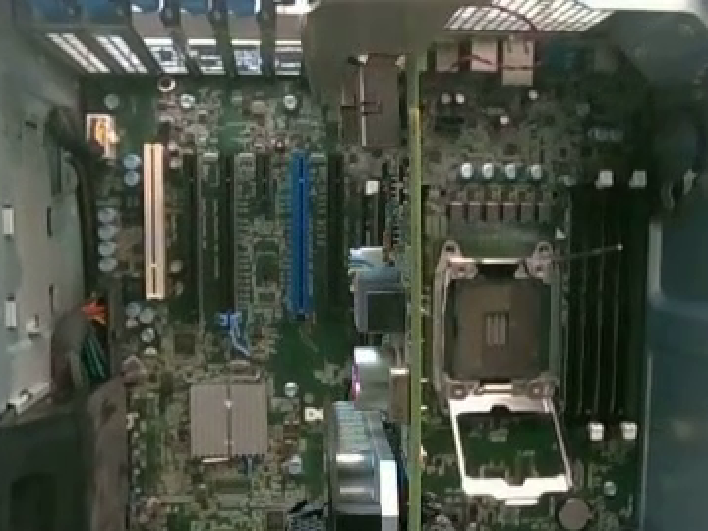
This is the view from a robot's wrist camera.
1. From the viewpoint of this shot, is the bare CPU socket at (498, 323) under 20 cm away? True or false?
false
2. Compute the depth of the spot at pixel (124, 370) in camera coordinates. Use centimeters.
43.8
3. Which is nearest the camera out of the motherboard at (236, 413) and the gpu at (376, 502)?
gpu
4. I'd like the distance from the camera to the spot at pixel (449, 154). Use centimeters.
45.6
5. Give me the range from the camera to the spot at pixel (463, 337). Use centimeters.
45.8
